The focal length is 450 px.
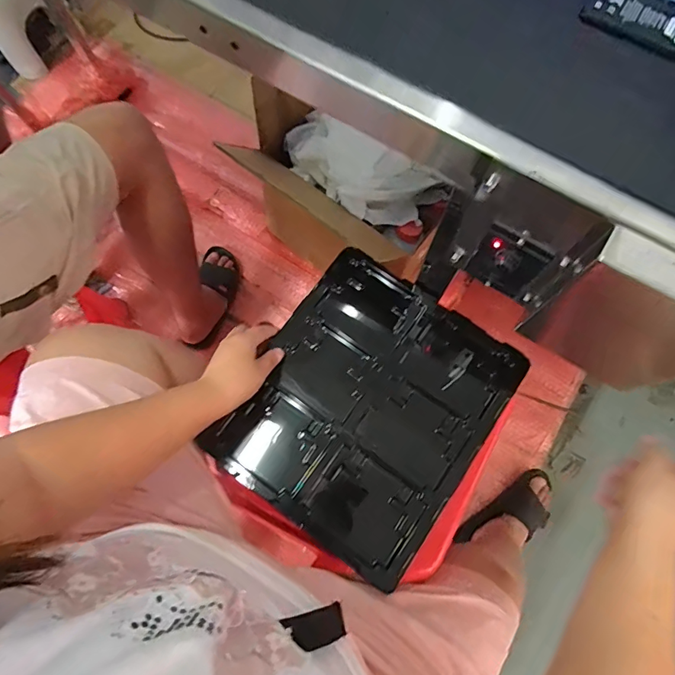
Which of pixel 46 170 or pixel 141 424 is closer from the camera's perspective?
pixel 141 424

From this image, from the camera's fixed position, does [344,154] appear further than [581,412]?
No

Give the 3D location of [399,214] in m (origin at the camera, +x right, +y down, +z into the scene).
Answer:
(0.113, -0.225, 0.828)

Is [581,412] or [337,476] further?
[581,412]

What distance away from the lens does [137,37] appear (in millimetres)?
1326

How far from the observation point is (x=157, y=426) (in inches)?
15.04

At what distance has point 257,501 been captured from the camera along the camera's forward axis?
51.5cm

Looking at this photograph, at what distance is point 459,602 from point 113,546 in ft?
1.29

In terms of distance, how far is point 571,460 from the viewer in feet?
3.35

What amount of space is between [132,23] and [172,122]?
331mm

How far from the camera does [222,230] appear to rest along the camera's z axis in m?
1.21

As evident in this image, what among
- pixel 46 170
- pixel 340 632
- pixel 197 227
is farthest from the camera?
pixel 197 227

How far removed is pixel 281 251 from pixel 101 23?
88.5cm

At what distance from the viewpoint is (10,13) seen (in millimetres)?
1123

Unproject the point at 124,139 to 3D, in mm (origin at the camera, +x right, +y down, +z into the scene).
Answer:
(-322, -300, 683)

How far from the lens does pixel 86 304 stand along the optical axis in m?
1.07

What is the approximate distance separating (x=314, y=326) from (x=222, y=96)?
102.7 cm

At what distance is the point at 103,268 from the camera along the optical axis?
112.3 cm

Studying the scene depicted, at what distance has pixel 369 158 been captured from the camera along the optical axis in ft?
2.56

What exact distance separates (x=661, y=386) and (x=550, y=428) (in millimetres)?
303

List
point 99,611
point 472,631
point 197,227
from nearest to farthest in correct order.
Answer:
point 99,611 < point 472,631 < point 197,227

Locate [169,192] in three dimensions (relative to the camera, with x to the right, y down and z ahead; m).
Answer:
(-0.289, -0.249, 0.774)

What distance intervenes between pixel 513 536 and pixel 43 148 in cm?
97.6
